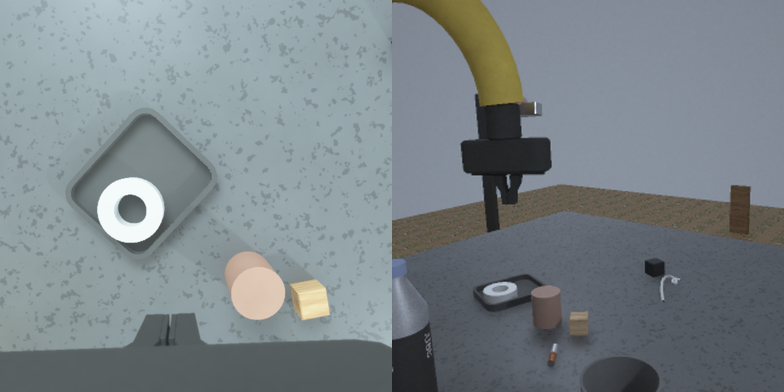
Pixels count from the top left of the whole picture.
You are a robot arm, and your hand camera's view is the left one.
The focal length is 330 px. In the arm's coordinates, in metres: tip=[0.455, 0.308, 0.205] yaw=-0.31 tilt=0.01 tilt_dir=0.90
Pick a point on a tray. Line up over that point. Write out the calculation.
Tray: pixel (150, 162)
Going straight down, the gripper lands at: (182, 238)
Error right in the image: about -0.030 m
Error up in the image: about 0.081 m
Image right, in the arm's axes = (cos(yaw), sin(yaw)) = (cos(-0.31), sin(-0.31)) = (0.952, -0.305)
Image up, in the arm's axes = (-sin(yaw), cos(yaw)) = (0.305, 0.952)
Move = error right * image right + error up * image up = -0.030 * (0.952, -0.305) + 0.081 * (0.305, 0.952) = (-0.004, 0.086) m
Goal = tip + move = (0.455, 0.308) + (-0.004, 0.086) = (0.451, 0.394) m
Length of the move = sqrt((-0.004)^2 + 0.086^2) = 0.086 m
Lined up before moving (within 0.02 m)? 0.086 >= 0.02, so no
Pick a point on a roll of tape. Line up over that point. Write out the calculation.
Roll of tape: pixel (118, 222)
Going straight down, the gripper lands at: (182, 238)
Error right in the image: about -0.062 m
Error up in the image: about 0.022 m
Image right, in the arm's axes = (cos(yaw), sin(yaw)) = (cos(-0.31), sin(-0.31)) = (0.952, -0.305)
Image up, in the arm's axes = (-sin(yaw), cos(yaw)) = (0.305, 0.952)
Move = error right * image right + error up * image up = -0.062 * (0.952, -0.305) + 0.022 * (0.305, 0.952) = (-0.052, 0.040) m
Goal = tip + move = (0.455, 0.308) + (-0.052, 0.040) = (0.403, 0.348) m
Length of the move = sqrt((-0.052)^2 + 0.040^2) = 0.066 m
Lined up before moving (within 0.02 m)? 0.066 >= 0.02, so no
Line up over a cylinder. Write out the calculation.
Cylinder: pixel (254, 286)
Going straight down, the gripper lands at: (182, 238)
Error right in the image: about 0.065 m
Error up in the image: about -0.034 m
Image right, in the arm's axes = (cos(yaw), sin(yaw)) = (cos(-0.31), sin(-0.31)) = (0.952, -0.305)
Image up, in the arm's axes = (-sin(yaw), cos(yaw)) = (0.305, 0.952)
Move = error right * image right + error up * image up = 0.065 * (0.952, -0.305) + (-0.034) * (0.305, 0.952) = (0.052, -0.052) m
Goal = tip + move = (0.455, 0.308) + (0.052, -0.052) = (0.507, 0.256) m
Length of the move = sqrt(0.052^2 + (-0.052)^2) = 0.074 m
Lined up before moving (within 0.02 m)? 0.074 >= 0.02, so no
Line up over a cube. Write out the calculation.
Cube: pixel (309, 299)
Going straight down, the gripper lands at: (182, 238)
Error right in the image: about 0.126 m
Error up in the image: about -0.059 m
Image right, in the arm's axes = (cos(yaw), sin(yaw)) = (cos(-0.31), sin(-0.31)) = (0.952, -0.305)
Image up, in the arm's axes = (-sin(yaw), cos(yaw)) = (0.305, 0.952)
Move = error right * image right + error up * image up = 0.126 * (0.952, -0.305) + (-0.059) * (0.305, 0.952) = (0.102, -0.095) m
Goal = tip + move = (0.455, 0.308) + (0.102, -0.095) = (0.557, 0.213) m
Length of the move = sqrt(0.102^2 + (-0.095)^2) = 0.139 m
Lined up before moving (within 0.02 m)? 0.139 >= 0.02, so no
